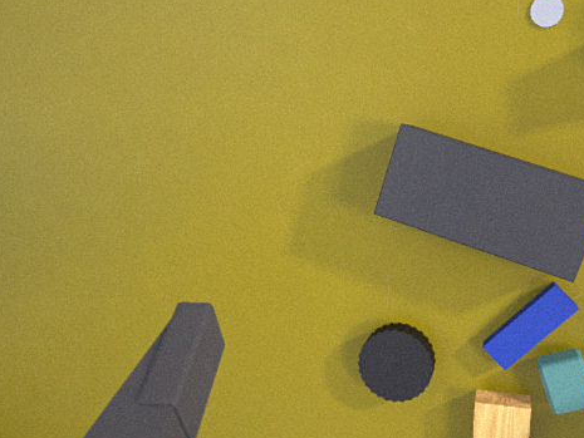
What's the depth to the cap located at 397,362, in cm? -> 40.3 centimeters
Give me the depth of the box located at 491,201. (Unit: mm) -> 338 millimeters
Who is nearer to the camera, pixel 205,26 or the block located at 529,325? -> the block located at 529,325
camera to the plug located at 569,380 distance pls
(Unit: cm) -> 35.2 centimeters
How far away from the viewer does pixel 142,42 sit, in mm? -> 464 millimeters
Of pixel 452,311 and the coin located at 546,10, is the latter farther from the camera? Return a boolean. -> false
